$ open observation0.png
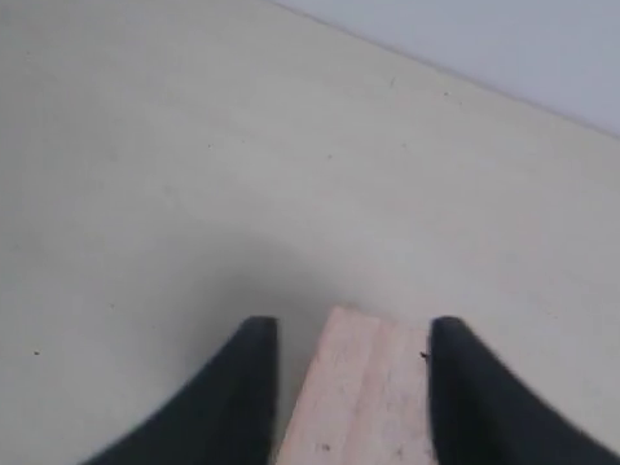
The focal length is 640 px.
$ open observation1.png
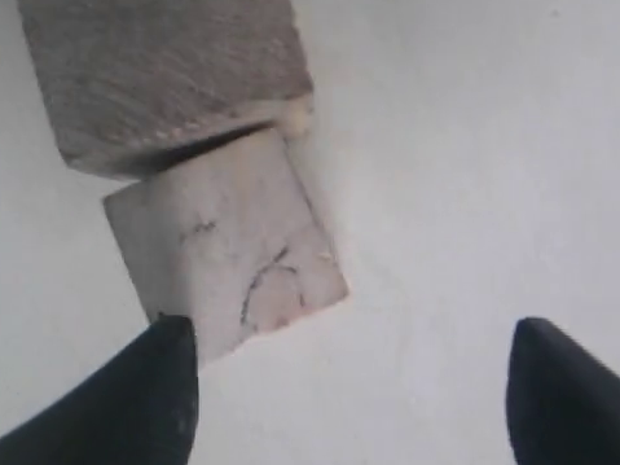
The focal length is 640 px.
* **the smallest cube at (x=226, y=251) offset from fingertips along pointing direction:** 13 mm
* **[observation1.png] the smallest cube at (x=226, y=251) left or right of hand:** left
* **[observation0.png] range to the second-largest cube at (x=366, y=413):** 206 mm
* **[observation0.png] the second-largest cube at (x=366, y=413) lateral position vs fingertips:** 6 mm to the right
